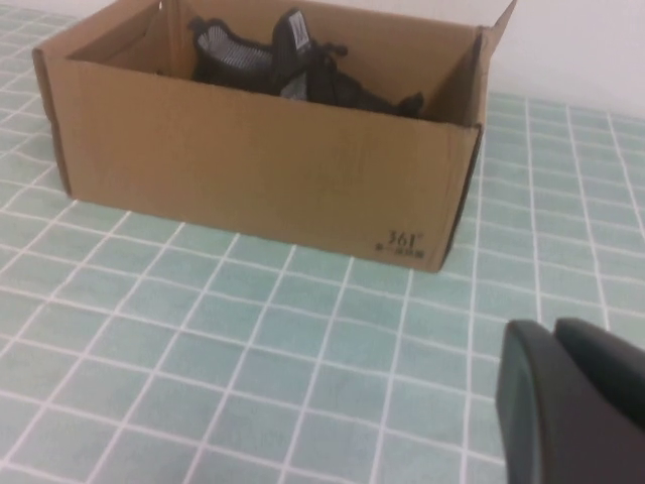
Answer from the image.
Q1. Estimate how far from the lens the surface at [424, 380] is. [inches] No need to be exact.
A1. 15

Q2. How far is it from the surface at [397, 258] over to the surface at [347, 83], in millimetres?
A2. 189

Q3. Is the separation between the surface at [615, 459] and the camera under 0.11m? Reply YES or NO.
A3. YES.

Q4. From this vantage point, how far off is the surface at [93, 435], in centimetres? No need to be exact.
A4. 34

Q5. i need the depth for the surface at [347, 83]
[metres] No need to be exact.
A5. 0.56

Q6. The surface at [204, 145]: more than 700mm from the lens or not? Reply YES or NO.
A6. NO.

